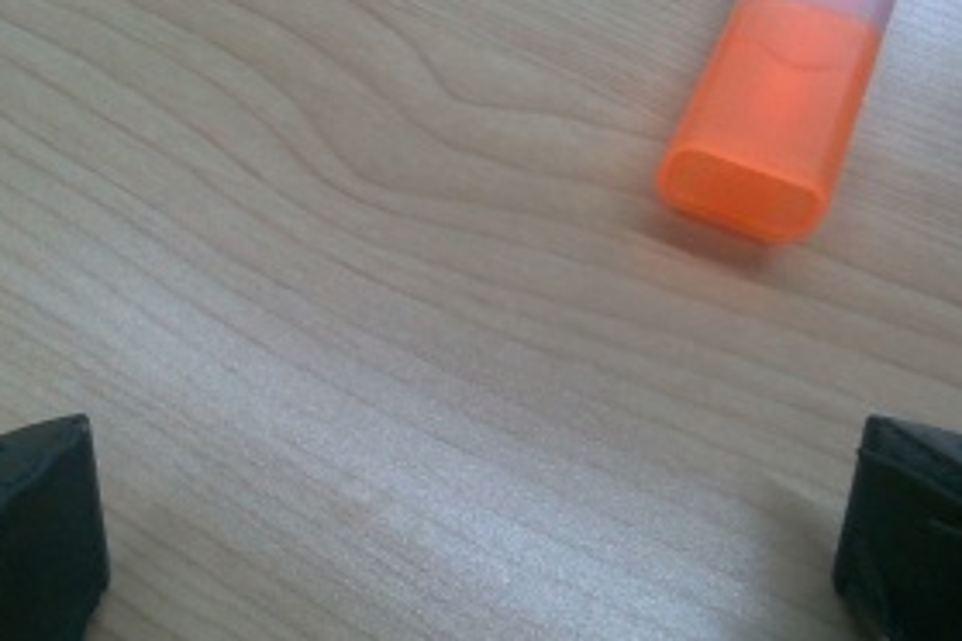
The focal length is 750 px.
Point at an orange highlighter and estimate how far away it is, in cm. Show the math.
Location: (756, 153)
Edge pixels: (705, 72), (852, 121)
Span in pixels = √((852 - 705)² + (121 - 72)²) = 155 px
Physical span ≈ 2.3 cm
Distance = focal length × physical span / span in pixels = 750 × 2.3 / 155 = 11.1 cm
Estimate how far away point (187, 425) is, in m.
0.107
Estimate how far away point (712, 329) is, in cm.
11.2
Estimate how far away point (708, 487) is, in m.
0.102
